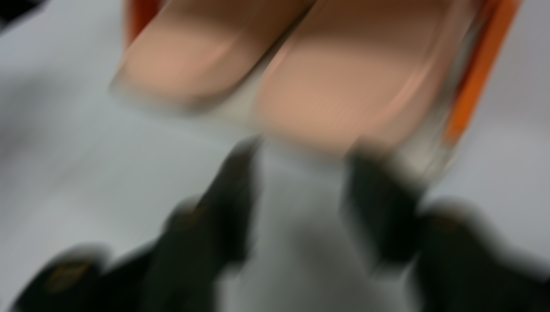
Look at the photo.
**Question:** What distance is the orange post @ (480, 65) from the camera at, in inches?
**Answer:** 4.8

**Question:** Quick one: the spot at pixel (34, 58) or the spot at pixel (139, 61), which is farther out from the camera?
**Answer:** spot at pixel (34, 58)

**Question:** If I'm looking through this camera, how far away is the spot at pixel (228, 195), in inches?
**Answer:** 2.9

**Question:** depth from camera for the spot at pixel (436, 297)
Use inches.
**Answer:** 2.4

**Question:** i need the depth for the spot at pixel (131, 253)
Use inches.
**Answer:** 5.4

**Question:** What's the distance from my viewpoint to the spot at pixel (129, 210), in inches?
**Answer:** 6.2

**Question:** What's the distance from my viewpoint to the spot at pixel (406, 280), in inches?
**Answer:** 4.5

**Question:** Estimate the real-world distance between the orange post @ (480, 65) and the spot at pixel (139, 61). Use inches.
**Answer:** 7.3

